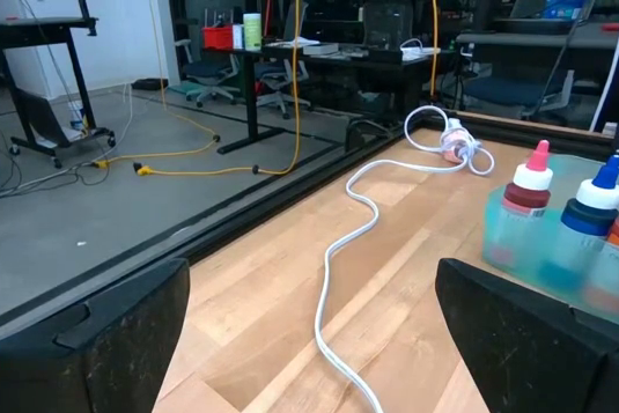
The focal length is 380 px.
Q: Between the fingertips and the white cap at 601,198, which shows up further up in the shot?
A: the white cap at 601,198
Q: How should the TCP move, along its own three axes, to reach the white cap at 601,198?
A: right 240 mm; down 33 mm; forward 182 mm
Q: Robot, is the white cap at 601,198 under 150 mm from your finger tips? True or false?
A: false
